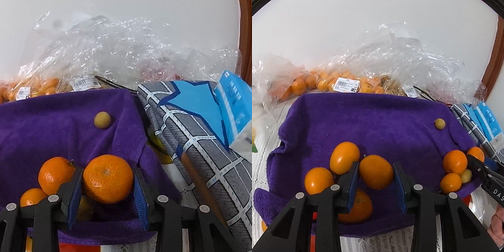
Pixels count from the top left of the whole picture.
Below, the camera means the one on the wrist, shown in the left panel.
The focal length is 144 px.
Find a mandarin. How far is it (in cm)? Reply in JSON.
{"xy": [108, 178], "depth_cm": 9.8}
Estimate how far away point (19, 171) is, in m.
0.162
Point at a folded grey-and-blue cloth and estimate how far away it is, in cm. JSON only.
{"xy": [222, 153], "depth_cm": 11.2}
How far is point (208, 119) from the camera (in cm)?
16.1
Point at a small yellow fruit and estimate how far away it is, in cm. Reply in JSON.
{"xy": [102, 119], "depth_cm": 20.1}
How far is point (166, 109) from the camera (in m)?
0.154
